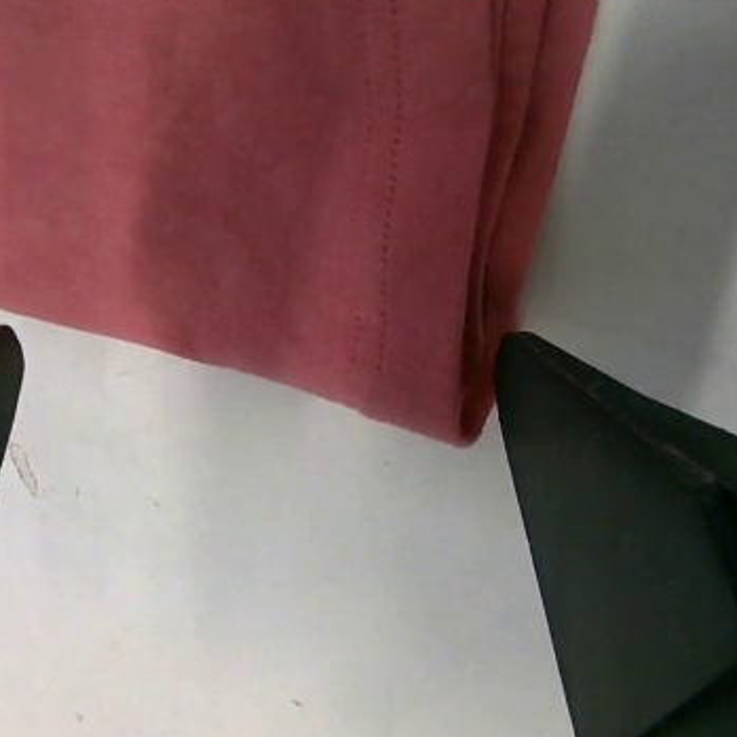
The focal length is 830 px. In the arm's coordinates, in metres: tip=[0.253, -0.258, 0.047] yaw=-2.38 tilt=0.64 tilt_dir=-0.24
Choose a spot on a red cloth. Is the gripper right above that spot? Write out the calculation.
Red cloth: pixel (165, 39)
Where the gripper would land: (305, 293)
Offset right in the picture: about -0.031 m
Offset up in the picture: about 0.050 m
Picture right, in the arm's axes = (cos(yaw), sin(yaw)) = (cos(-2.38), sin(-2.38)) = (-0.724, -0.690)
Picture up, in the arm's axes = (-sin(yaw), cos(yaw)) = (0.690, -0.724)
Move = offset right * picture right + offset up * picture up = -0.031 * (-0.724, -0.690) + 0.050 * (0.690, -0.724) = (0.057, -0.015) m
New position = tip + move = (0.253, -0.258) + (0.057, -0.015) = (0.310, -0.273) m
Distance to move = sqrt(0.057^2 + (-0.015)^2) = 0.059 m
Lined up (within 0.02 m)? 0.059 >= 0.02, so no
